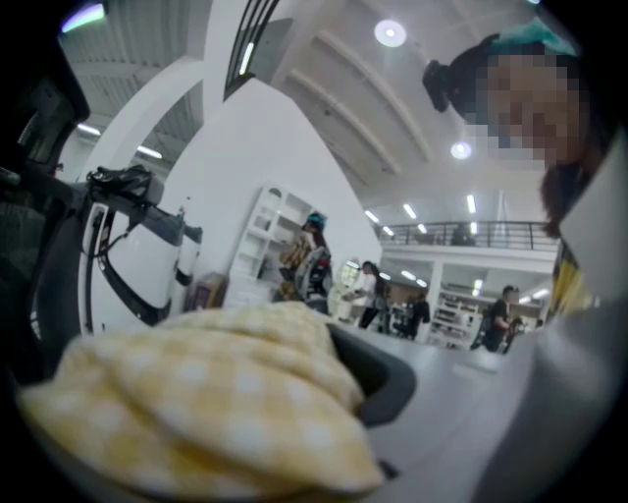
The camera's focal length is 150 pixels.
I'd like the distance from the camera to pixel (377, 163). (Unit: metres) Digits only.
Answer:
5.45
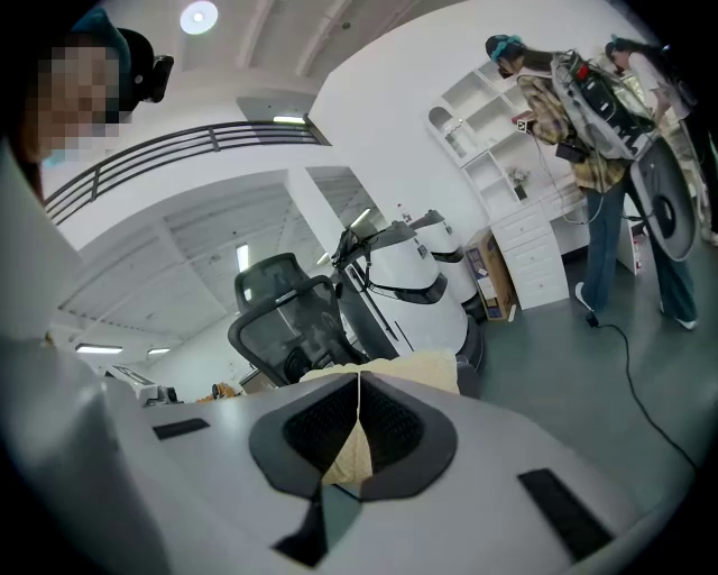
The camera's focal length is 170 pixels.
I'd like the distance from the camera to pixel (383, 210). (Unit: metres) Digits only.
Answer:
2.08
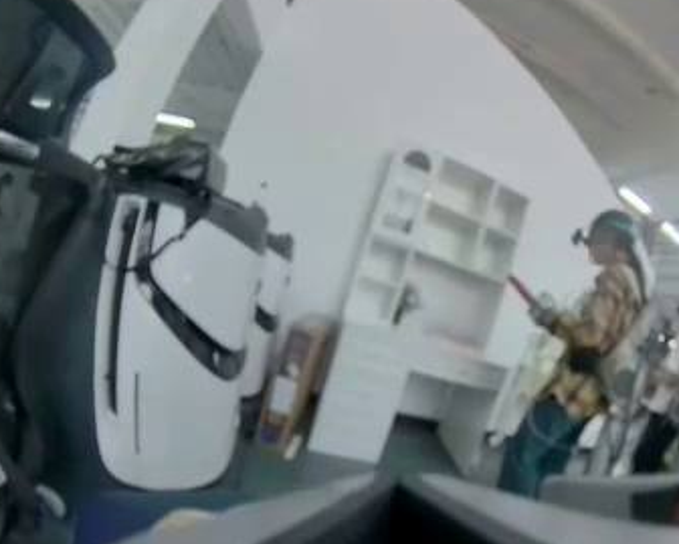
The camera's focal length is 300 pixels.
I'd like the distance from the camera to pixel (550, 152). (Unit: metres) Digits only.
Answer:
2.04
